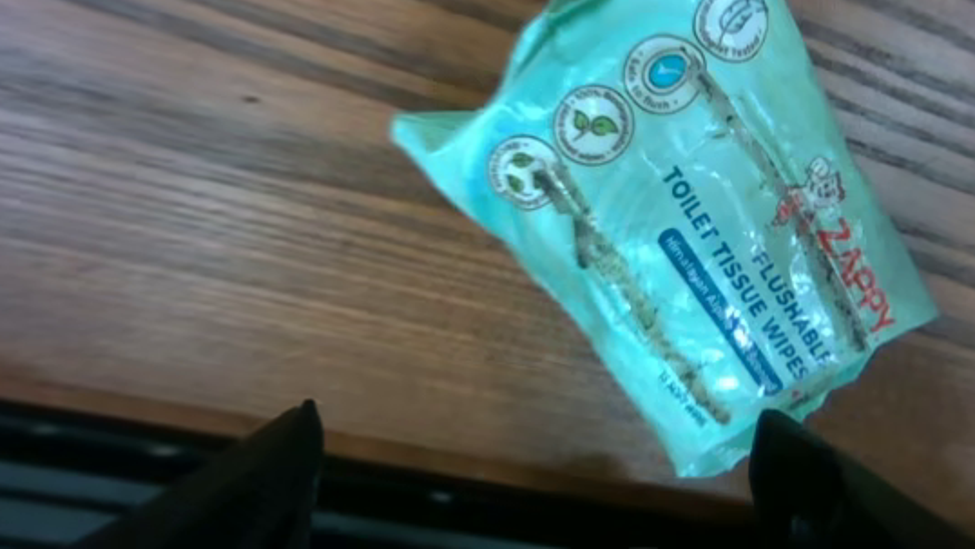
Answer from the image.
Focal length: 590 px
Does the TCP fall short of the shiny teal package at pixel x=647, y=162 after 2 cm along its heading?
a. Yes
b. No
a
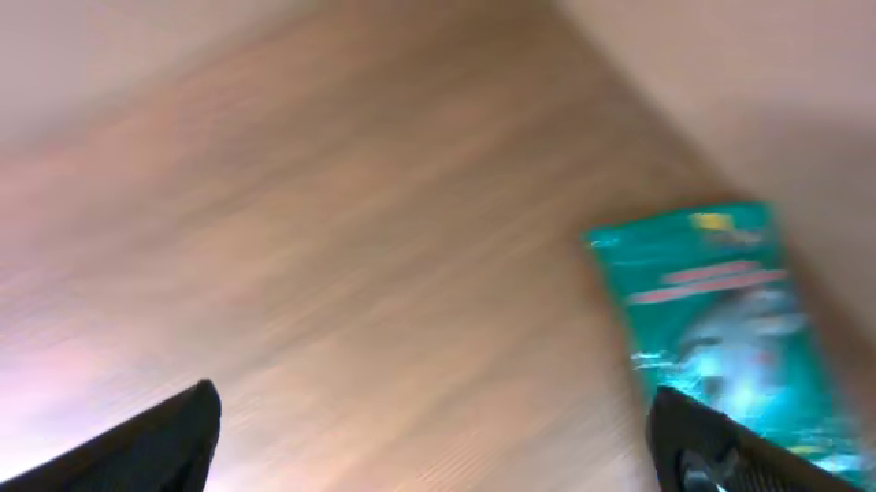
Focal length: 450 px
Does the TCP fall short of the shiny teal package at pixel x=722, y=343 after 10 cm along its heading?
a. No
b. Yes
b
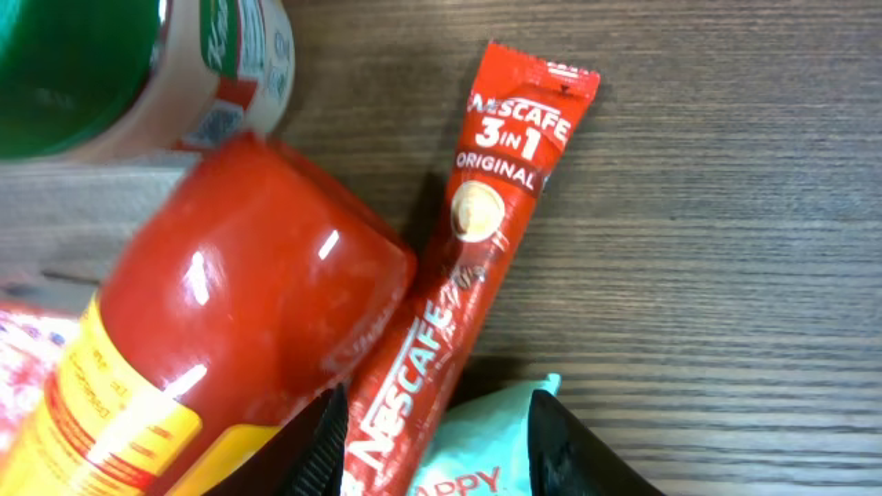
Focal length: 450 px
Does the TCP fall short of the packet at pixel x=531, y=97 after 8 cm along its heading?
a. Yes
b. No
b
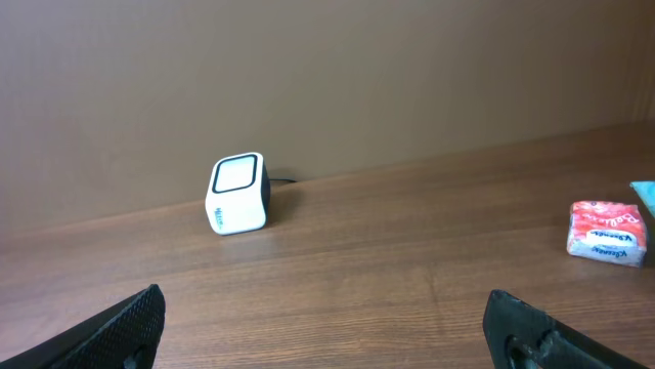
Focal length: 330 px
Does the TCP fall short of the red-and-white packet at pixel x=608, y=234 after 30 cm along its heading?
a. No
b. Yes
a
